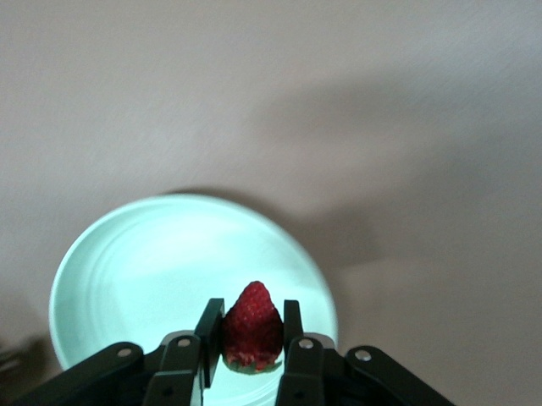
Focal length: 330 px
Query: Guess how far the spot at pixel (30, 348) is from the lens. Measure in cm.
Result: 26.5cm
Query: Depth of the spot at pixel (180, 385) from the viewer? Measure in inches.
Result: 3.5in
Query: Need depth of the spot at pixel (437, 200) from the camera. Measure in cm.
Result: 22.1cm
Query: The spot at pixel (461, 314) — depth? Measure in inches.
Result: 9.5in
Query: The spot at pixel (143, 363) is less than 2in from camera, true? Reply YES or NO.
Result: NO
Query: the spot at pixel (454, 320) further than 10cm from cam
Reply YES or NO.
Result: YES
